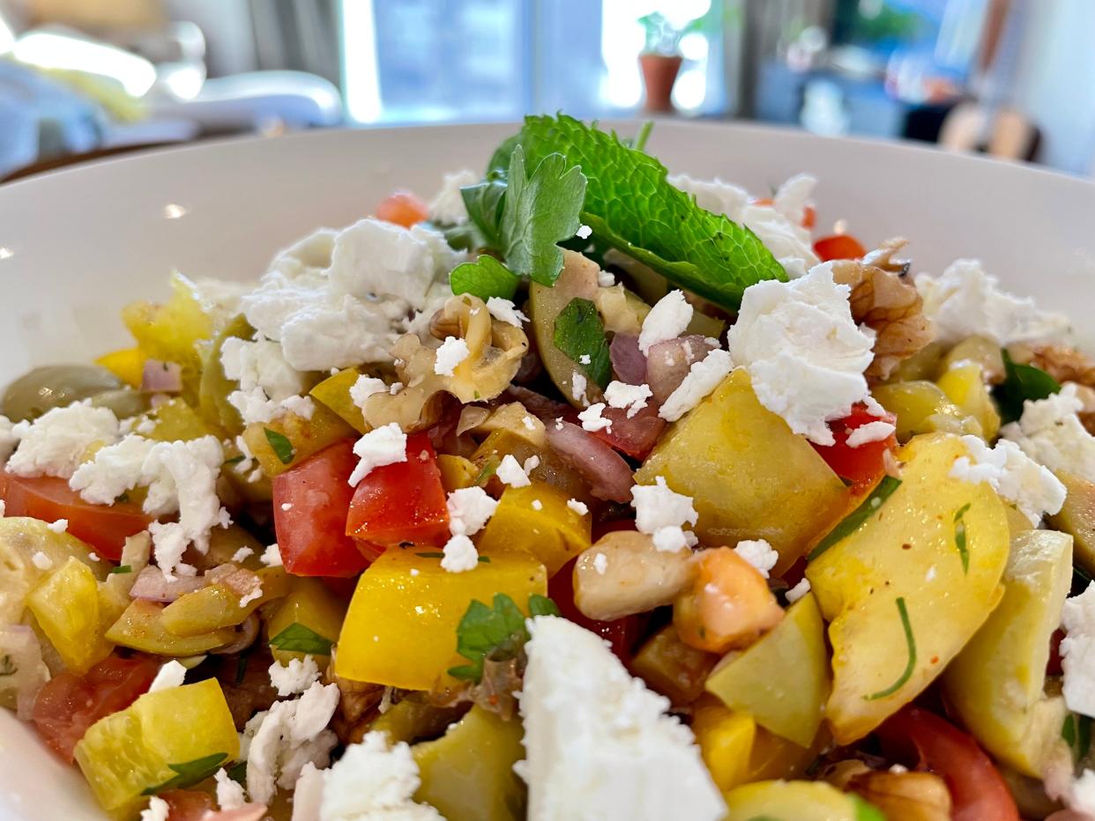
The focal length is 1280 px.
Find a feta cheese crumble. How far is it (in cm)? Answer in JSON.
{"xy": [801, 351], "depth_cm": 17.7}
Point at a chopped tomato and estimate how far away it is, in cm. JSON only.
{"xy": [317, 514], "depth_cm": 18.4}
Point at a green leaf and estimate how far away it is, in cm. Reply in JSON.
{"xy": [651, 213], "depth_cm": 20.4}
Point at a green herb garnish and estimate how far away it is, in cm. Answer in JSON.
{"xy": [495, 632], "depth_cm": 16.5}
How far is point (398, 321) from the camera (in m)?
0.205
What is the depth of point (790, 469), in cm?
17.6
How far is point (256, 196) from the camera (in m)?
0.304
